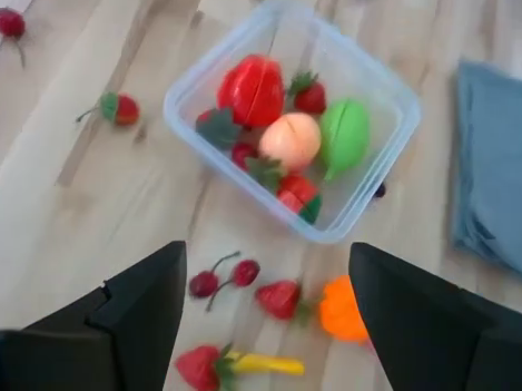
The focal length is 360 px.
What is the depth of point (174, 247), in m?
0.100
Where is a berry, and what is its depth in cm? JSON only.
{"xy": [205, 281], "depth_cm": 28.3}
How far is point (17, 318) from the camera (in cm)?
26.2
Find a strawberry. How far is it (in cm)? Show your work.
Position in the image: (306, 89)
Endpoints: (293, 96), (324, 91)
Size in the image = sqrt((324 - 293)^2 + (96 - 91)^2) = 31 px
Physical size ≈ 2.9 cm
Depth = focal length * physical size / size in the image = 360 * 2.9 / 31 = 33.7 cm
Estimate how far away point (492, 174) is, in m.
0.378
